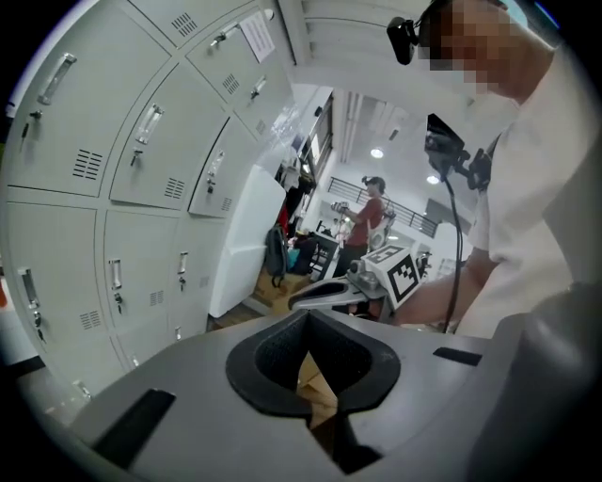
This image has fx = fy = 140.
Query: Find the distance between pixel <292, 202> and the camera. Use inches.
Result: 72.7 in.
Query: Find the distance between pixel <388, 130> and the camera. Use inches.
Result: 140.9 in.
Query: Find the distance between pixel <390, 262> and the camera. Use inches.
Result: 7.0 in.
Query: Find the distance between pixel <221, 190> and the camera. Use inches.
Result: 23.1 in.
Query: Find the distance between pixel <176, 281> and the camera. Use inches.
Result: 20.0 in.
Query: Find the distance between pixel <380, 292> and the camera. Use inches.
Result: 7.0 in.
